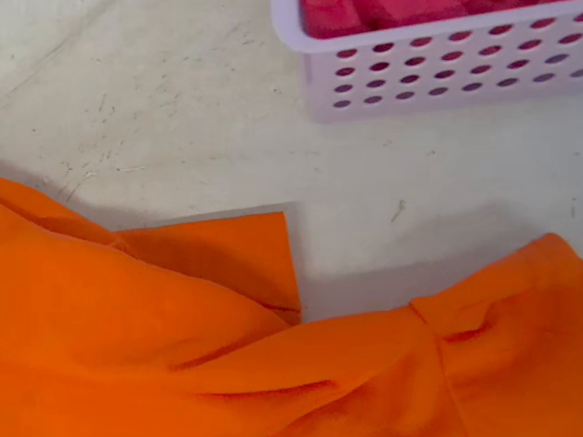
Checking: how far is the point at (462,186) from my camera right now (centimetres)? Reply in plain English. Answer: The depth of the point at (462,186) is 32.5 centimetres.
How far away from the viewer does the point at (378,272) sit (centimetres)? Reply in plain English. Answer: The camera sees the point at (378,272) at a depth of 31.1 centimetres.
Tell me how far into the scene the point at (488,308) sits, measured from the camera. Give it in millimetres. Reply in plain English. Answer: The z-distance from the camera to the point at (488,308) is 288 millimetres.
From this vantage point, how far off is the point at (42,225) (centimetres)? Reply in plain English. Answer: The range from the camera to the point at (42,225) is 31.2 centimetres.
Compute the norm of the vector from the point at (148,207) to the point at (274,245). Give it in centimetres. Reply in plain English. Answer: Taking depth into account, the point at (148,207) and the point at (274,245) are 7.8 centimetres apart.
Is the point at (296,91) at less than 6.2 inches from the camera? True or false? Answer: False
